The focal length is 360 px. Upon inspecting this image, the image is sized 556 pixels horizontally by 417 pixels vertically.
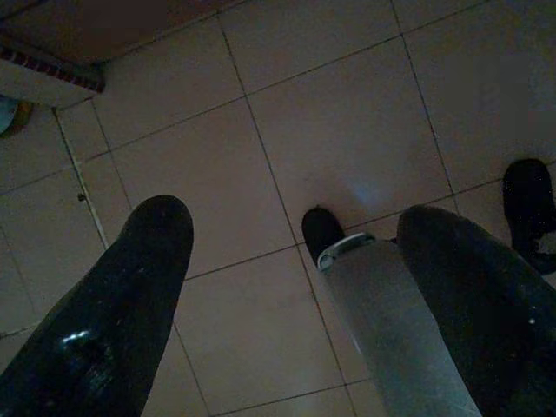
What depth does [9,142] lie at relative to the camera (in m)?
0.696

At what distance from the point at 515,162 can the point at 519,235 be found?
123 mm

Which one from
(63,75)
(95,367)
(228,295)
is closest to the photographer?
(95,367)

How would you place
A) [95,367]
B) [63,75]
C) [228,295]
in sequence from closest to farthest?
[95,367] → [63,75] → [228,295]

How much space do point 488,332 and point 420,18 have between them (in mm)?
647

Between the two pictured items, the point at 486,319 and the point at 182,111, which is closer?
the point at 486,319

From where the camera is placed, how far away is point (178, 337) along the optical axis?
0.706 metres

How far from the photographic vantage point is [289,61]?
61.5 centimetres

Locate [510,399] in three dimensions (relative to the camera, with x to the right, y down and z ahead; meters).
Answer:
(0.042, 0.035, 0.064)

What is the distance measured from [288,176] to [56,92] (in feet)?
1.384

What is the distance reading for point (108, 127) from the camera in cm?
66.8

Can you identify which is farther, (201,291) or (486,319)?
(201,291)

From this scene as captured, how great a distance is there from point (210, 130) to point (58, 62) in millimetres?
256

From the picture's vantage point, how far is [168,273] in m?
0.077

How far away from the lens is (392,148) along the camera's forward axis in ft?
2.015

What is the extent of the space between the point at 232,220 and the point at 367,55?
37.6 cm

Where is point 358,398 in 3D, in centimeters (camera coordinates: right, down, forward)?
(14.9, 36.6, 67.4)

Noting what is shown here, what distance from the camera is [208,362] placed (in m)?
0.706

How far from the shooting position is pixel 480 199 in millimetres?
606

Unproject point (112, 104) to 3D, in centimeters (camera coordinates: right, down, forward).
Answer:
(-31.6, -19.3, 66.1)

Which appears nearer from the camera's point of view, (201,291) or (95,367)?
(95,367)

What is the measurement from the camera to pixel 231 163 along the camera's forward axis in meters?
0.650

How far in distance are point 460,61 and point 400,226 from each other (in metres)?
0.600
